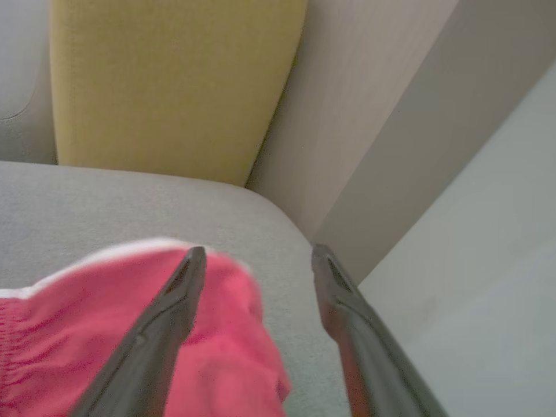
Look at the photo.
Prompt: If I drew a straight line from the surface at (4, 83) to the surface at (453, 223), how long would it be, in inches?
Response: Somewhere around 30.5 inches.

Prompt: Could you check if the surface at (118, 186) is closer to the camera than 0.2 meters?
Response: No

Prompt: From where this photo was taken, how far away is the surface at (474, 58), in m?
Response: The camera is 0.350 meters from the surface at (474, 58).

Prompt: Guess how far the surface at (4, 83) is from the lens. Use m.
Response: I'd estimate 0.411 meters.

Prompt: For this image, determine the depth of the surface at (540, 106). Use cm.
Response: Close to 44.3 centimeters.

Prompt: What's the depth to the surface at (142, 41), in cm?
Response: Looks like 32.3 centimeters.

